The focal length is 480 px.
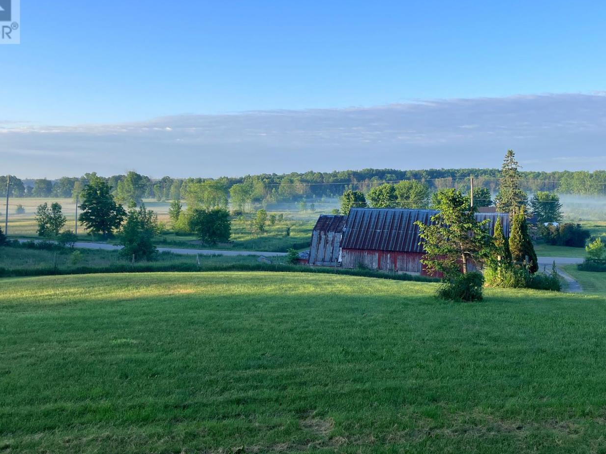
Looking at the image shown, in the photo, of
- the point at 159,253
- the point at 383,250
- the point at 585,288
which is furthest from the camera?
the point at 159,253

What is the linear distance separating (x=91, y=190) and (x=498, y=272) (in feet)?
189

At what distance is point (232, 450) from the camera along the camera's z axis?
4777mm

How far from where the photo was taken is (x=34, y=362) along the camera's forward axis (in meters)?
7.91

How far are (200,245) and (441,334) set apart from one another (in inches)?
2058

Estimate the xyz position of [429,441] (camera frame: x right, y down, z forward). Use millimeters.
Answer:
(1323, 2241, 4917)

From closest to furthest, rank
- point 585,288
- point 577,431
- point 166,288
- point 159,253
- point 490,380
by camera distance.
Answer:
point 577,431 → point 490,380 → point 166,288 → point 585,288 → point 159,253

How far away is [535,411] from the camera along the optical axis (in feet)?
18.5

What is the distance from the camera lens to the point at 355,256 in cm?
3840

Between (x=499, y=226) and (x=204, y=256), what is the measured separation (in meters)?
29.4

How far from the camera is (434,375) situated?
7.10 m

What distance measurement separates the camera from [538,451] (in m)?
4.66

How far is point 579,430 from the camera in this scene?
516cm

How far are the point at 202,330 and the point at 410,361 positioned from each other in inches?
177

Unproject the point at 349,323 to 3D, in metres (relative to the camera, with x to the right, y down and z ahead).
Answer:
(1.06, 2.20, 10.82)

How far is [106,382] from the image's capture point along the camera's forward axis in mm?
6871

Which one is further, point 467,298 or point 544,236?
point 544,236

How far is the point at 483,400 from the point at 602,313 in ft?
27.1

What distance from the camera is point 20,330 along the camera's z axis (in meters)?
10.3

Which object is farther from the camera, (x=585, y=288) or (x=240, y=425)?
(x=585, y=288)

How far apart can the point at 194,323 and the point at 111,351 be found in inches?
97.3

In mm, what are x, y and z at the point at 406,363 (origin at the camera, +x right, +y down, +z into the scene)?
(1692, 2230, 7717)

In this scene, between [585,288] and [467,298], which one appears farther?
[585,288]
